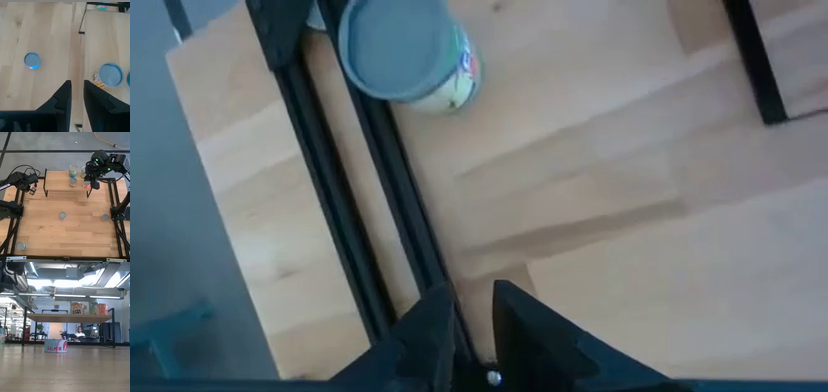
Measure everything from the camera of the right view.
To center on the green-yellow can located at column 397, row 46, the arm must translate left.
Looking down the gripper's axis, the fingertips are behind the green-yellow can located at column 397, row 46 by 14.4 cm.
